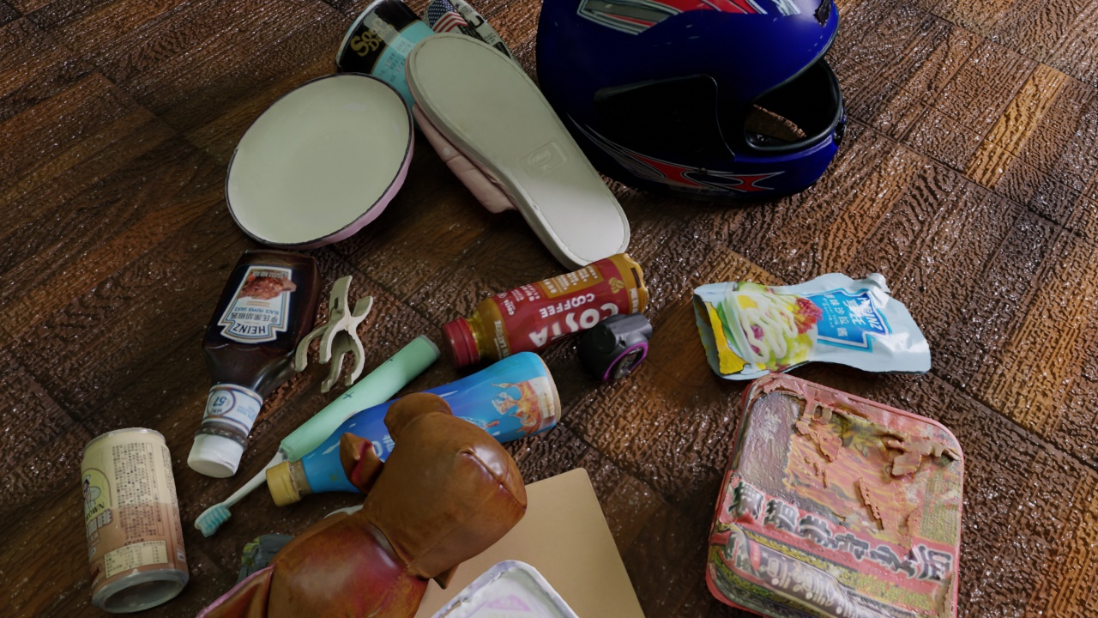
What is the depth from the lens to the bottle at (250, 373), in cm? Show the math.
Edge pixels: (291, 252), (201, 474)
Actual size across the view ~ 19.4 cm
Size in pixels = sqrt((291 - 201)**2 + (474 - 252)**2) = 240 px
Focal length ~ 790 px
Depth = focal length * actual size / size in pixels = 790 * 19.4 / 240 = 63.9 cm
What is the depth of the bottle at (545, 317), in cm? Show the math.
Edge pixels: (445, 348), (644, 281)
Actual size across the view ~ 17.8 cm
Size in pixels = sqrt((644 - 445)**2 + (348 - 281)**2) = 210 px
Depth = focal length * actual size / size in pixels = 790 * 17.8 / 210 = 67.0 cm
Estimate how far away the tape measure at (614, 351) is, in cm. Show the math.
Edge pixels: (576, 347), (648, 347)
Actual size across the view ~ 5.9 cm
Size in pixels = 648 - 576 = 72 px
Depth = focal length * actual size / size in pixels = 790 * 5.9 / 72 = 64.7 cm
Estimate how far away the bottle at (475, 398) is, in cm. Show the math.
Edge pixels: (266, 481), (556, 385)
Actual size across the view ~ 23.1 cm
Size in pixels = sqrt((556 - 266)**2 + (481 - 385)**2) = 305 px
Depth = focal length * actual size / size in pixels = 790 * 23.1 / 305 = 59.8 cm
